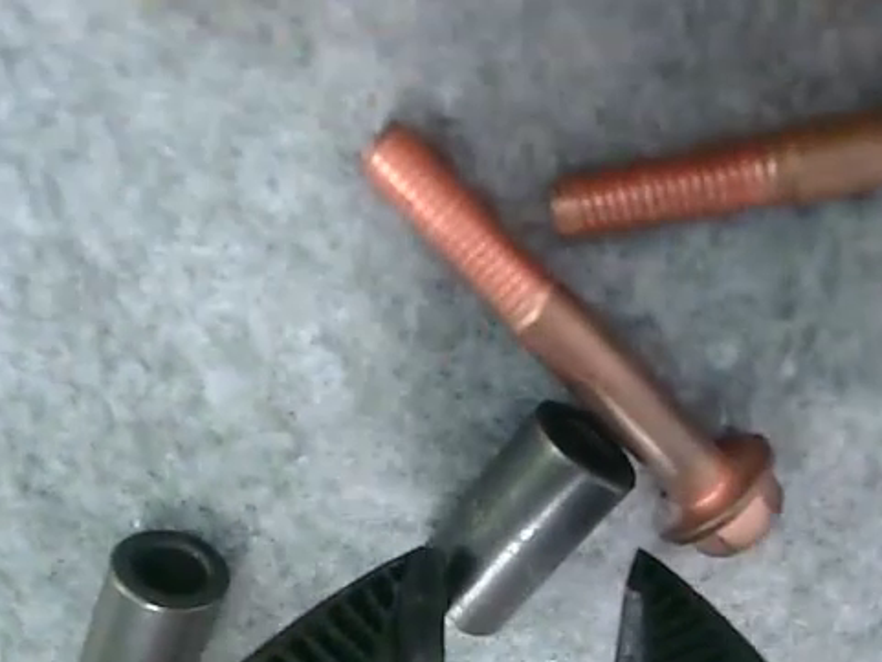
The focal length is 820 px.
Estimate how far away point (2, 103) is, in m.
0.107
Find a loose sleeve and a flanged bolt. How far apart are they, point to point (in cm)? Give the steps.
Loose sleeve: at (534, 514), depth ≈ 11.0 cm
Flanged bolt: at (538, 312), depth ≈ 10.9 cm
Offset in the image plane ≈ 2.7 cm
Depth offset = 11.0 − 10.9 = 0.1 cm
Total distance = √(offset in the image plane² + depth offset²) = √(2.7² + 0.1²) = 2.7 cm
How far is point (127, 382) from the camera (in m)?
0.123
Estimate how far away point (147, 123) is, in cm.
10.8
